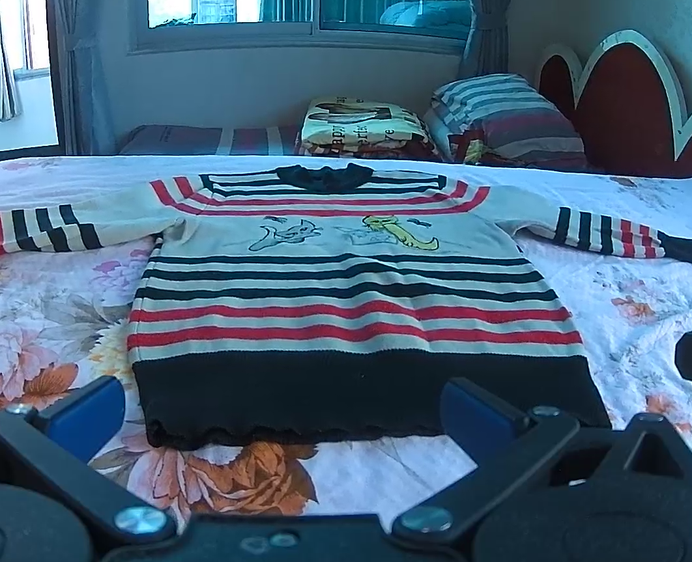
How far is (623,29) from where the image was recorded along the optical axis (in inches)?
60.55

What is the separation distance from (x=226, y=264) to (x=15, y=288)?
0.23 meters

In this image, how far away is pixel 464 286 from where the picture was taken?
0.50m

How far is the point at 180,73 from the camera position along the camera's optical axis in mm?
1925

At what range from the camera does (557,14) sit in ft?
6.38

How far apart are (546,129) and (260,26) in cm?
129.3

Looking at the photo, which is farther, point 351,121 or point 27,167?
point 351,121

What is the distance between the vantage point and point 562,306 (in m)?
0.48

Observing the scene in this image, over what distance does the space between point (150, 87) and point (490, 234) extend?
6.117 ft

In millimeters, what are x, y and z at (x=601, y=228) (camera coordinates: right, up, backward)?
(393, 76, -668)

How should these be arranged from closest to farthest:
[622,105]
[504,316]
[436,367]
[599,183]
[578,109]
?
[436,367], [504,316], [599,183], [622,105], [578,109]

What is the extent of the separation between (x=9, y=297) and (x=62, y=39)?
5.963ft

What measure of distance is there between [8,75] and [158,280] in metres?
3.63

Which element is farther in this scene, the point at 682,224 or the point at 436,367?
the point at 682,224

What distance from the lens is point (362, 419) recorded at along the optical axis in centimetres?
33.4

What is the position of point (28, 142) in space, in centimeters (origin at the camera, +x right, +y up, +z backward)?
(-235.6, 104.4, -297.6)

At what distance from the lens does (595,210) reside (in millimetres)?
745

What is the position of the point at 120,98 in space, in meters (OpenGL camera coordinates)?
(-1.005, 0.834, -1.915)

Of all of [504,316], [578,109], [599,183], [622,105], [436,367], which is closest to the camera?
[436,367]

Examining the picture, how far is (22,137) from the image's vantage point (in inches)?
116.77

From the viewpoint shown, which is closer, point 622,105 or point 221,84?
point 622,105

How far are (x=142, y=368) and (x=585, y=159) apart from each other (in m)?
1.72

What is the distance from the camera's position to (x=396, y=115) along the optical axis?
1.75 m
